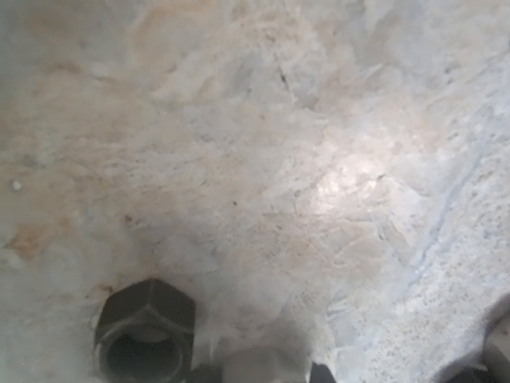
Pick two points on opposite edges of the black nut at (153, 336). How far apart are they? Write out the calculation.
True size: about 2.0 cm
Edges: (94, 333), (193, 339)
Apparent size = sqrt((193 - 94)^2 + (339 - 333)^2) = 99 px
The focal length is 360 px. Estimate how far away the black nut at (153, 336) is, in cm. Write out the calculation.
Depth = focal length * true size / apparent size = 360 * 2.0 / 99 = 7.3 cm
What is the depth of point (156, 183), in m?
0.074
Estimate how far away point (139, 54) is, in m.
0.065
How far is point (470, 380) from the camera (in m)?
0.107
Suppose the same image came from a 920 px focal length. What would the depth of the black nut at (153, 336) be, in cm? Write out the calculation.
Depth = focal length * true size / apparent size = 920 * 2.0 / 99 = 18.6 cm
